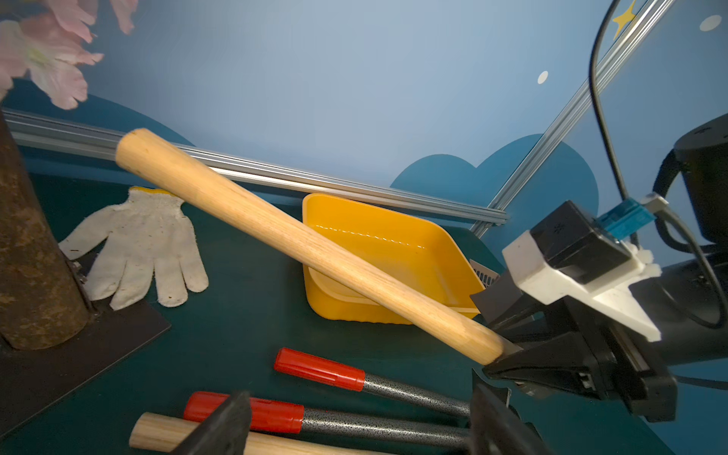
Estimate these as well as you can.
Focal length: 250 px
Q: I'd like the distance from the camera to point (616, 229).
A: 126mm
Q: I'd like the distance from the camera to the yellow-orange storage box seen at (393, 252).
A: 558mm
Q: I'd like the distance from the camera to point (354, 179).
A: 573mm
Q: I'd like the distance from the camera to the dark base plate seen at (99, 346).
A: 252mm
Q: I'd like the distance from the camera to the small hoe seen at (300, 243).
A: 160mm
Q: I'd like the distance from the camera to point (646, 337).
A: 146mm
